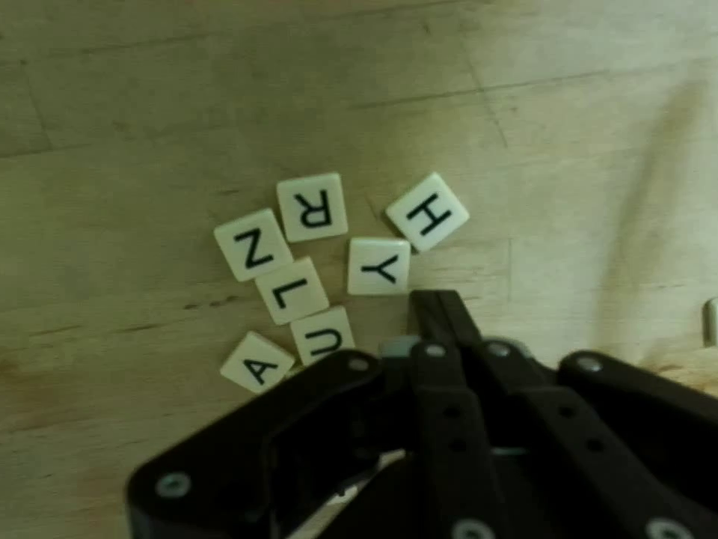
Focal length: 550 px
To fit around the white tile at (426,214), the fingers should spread 19 millimeters.
